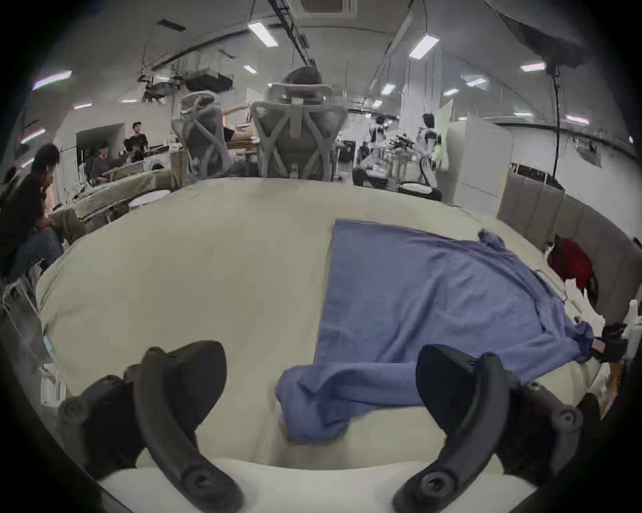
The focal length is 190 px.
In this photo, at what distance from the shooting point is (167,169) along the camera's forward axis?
4.439 feet

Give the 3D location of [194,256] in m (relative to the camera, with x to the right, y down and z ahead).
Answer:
(-0.248, -0.002, 0.319)

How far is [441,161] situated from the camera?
270.9 centimetres

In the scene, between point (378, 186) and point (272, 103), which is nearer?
point (272, 103)

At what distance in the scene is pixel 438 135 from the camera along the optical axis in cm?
207.1

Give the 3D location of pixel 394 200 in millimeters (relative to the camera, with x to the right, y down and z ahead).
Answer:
(341, -268, 829)

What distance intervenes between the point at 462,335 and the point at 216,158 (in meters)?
1.645

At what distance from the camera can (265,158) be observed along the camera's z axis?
1.057 m

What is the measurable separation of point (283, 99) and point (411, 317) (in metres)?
1.052

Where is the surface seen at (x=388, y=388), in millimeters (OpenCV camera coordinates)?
(64, 126, 147)

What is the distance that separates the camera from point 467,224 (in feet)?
2.193

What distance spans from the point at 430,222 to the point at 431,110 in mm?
5875

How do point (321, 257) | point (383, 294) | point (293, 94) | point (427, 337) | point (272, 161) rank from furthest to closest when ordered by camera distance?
point (272, 161) → point (293, 94) → point (321, 257) → point (383, 294) → point (427, 337)

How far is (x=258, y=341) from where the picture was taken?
0.635 ft

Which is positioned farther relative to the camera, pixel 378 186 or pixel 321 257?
pixel 378 186

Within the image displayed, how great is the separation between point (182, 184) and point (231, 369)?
2122 millimetres

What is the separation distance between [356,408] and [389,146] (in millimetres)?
3743

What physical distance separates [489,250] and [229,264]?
2.167ft

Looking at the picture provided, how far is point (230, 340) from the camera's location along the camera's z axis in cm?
18.8

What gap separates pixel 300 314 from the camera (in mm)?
234

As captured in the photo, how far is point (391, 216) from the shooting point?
604 millimetres

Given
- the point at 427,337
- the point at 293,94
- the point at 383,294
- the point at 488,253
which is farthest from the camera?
the point at 293,94

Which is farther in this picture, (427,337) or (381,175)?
(381,175)
